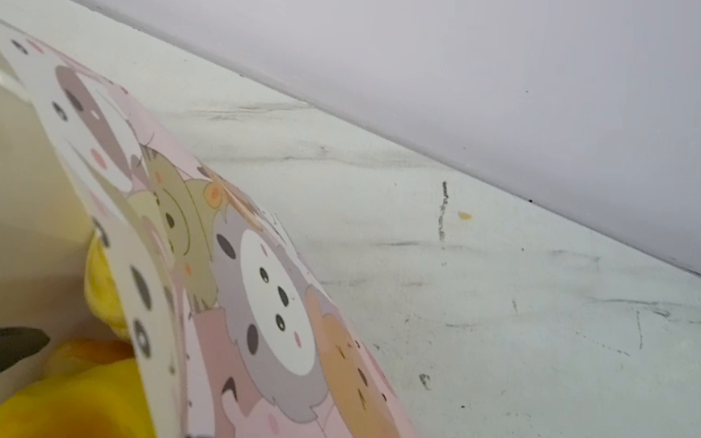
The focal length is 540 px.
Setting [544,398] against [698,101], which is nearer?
[544,398]

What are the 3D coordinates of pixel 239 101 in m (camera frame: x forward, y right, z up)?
(0.518, -0.107, 0.107)

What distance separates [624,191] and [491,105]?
0.15m

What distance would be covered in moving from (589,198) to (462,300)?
0.679 feet

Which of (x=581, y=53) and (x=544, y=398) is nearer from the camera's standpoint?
(x=544, y=398)

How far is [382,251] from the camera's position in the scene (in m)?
0.49

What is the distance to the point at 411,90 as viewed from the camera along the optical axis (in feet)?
1.85

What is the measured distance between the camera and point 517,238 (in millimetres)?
567

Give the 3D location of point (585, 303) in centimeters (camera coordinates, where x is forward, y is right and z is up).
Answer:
(55.5, 18.3, -6.2)

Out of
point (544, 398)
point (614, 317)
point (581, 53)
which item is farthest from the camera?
point (614, 317)

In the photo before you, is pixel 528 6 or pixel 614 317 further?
pixel 614 317

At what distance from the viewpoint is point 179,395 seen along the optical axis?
0.290ft

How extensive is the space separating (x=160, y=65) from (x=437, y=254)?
301 mm

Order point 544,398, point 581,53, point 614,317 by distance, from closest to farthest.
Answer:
1. point 544,398
2. point 581,53
3. point 614,317

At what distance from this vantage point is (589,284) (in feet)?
1.87

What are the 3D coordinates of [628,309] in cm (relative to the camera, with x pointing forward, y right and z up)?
(57.1, 21.9, -6.6)

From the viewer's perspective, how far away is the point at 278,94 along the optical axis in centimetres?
54.5

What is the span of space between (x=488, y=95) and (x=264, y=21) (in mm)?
218

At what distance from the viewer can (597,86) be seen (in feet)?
1.78

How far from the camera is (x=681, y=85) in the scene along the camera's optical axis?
21.11 inches

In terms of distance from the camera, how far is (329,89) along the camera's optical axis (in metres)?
0.57

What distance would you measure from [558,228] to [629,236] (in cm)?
9.5

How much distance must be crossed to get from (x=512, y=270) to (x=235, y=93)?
0.930 feet
